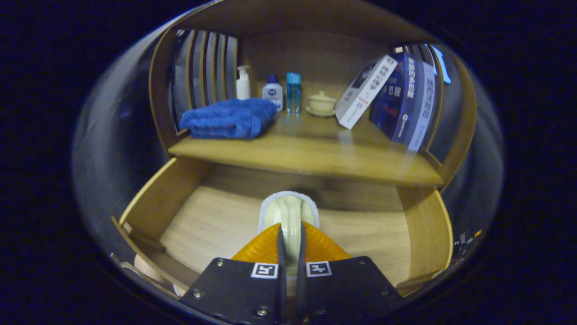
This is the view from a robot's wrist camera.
The blue towel at pixel (x=230, y=118) sits 21.4 cm from the camera.
Of the pale brush at pixel (x=289, y=212) and point (x=184, y=215), the camera is closer to the pale brush at pixel (x=289, y=212).
The depth of the table at pixel (x=315, y=153) is 21.4 cm.
From where the picture was taken, the open drawer at pixel (x=212, y=216) is about 24.0 cm away.
